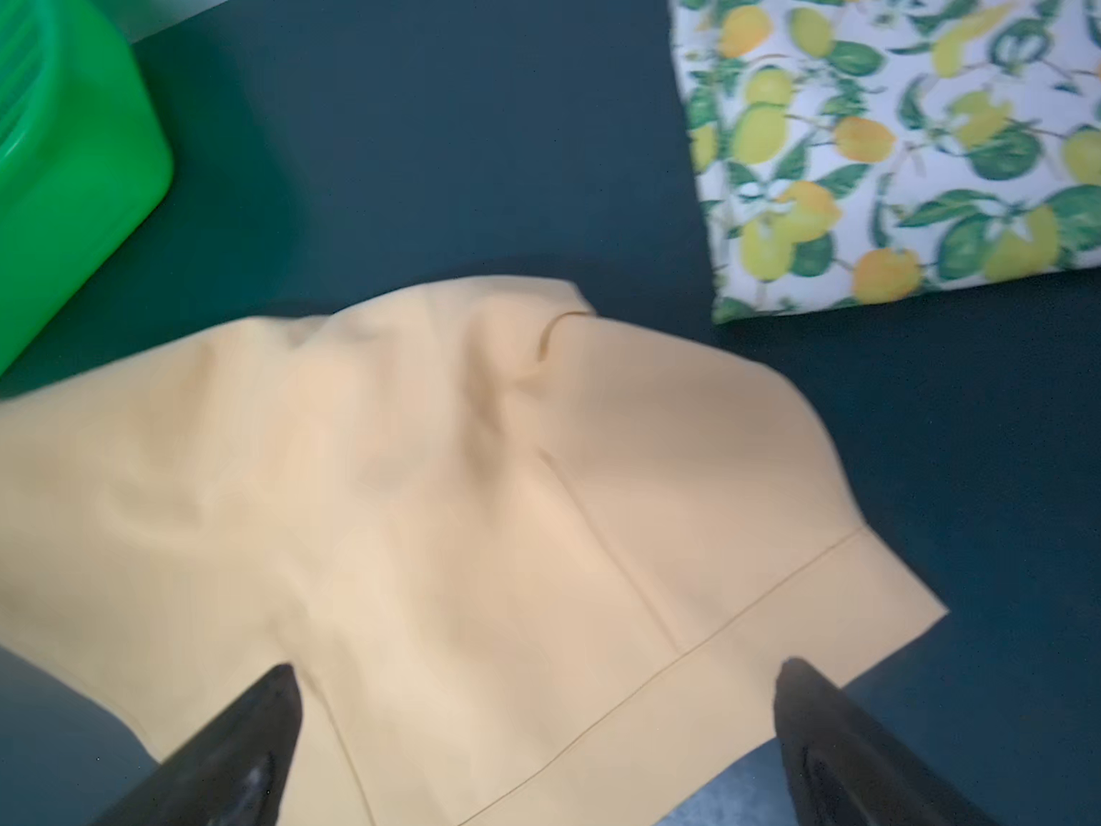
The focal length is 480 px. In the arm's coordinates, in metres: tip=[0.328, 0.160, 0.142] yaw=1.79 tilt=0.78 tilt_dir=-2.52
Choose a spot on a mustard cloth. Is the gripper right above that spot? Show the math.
Mustard cloth: pixel (475, 498)
Going straight down, the gripper lands at: (635, 608)
Gap right in the picture: about -0.070 m
Gap up in the picture: about 0.045 m
Picture right, in the arm's axes = (cos(yaw), sin(yaw)) = (cos(1.79), sin(1.79)) = (-0.217, 0.976)
Picture up, in the arm's axes = (-sin(yaw), cos(yaw)) = (-0.976, -0.217)
Move = gap right * picture right + gap up * picture up = -0.070 * (-0.217, 0.976) + 0.045 * (-0.976, -0.217) = (-0.029, -0.078) m
Goal = tip + move = (0.328, 0.160) + (-0.029, -0.078) = (0.299, 0.082) m
Distance to move = sqrt((-0.029)^2 + (-0.078)^2) = 0.083 m
Lined up (within 0.02 m)? 0.083 >= 0.02, so no
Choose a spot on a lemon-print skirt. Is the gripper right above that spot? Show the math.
Lemon-print skirt: pixel (924, 144)
Going straight down, the gripper lands at: (635, 608)
Gap right in the picture: about 0.121 m
Gap up in the picture: about 0.161 m
Picture right, in the arm's axes = (cos(yaw), sin(yaw)) = (cos(1.79), sin(1.79)) = (-0.217, 0.976)
Picture up, in the arm's axes = (-sin(yaw), cos(yaw)) = (-0.976, -0.217)
Move = gap right * picture right + gap up * picture up = 0.121 * (-0.217, 0.976) + 0.161 * (-0.976, -0.217) = (-0.183, 0.083) m
Goal = tip + move = (0.328, 0.160) + (-0.183, 0.083) = (0.145, 0.243) m
Distance to move = sqrt((-0.183)^2 + 0.083^2) = 0.201 m
Lined up (within 0.02 m)? 0.201 >= 0.02, so no
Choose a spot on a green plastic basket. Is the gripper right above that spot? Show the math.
Green plastic basket: pixel (3, 159)
Going straight down, the gripper lands at: (635, 608)
Gap right in the picture: about -0.357 m
Gap up in the picture: about 0.243 m
Picture right, in the arm's axes = (cos(yaw), sin(yaw)) = (cos(1.79), sin(1.79)) = (-0.217, 0.976)
Picture up, in the arm's axes = (-sin(yaw), cos(yaw)) = (-0.976, -0.217)
Move = gap right * picture right + gap up * picture up = -0.357 * (-0.217, 0.976) + 0.243 * (-0.976, -0.217) = (-0.160, -0.401) m
Goal = tip + move = (0.328, 0.160) + (-0.160, -0.401) = (0.168, -0.241) m
Distance to move = sqrt((-0.160)^2 + (-0.401)^2) = 0.432 m
Lined up (within 0.02 m)? 0.432 >= 0.02, so no
